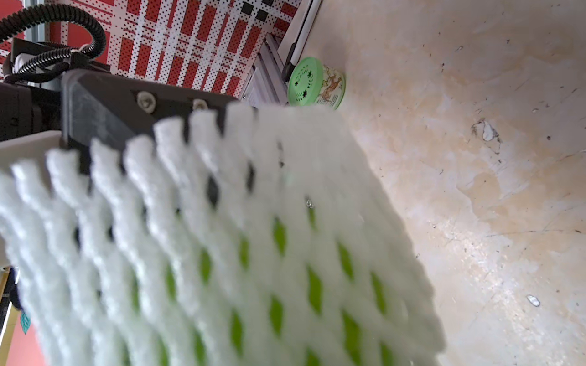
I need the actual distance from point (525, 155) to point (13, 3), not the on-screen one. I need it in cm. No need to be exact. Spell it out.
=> seventy-six centimetres
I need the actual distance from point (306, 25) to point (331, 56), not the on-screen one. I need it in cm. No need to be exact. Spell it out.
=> nine centimetres
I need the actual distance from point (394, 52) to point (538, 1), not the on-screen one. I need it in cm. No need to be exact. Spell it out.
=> thirteen centimetres
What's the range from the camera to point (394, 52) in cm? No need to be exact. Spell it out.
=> thirty-eight centimetres
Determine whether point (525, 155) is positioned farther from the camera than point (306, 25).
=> no
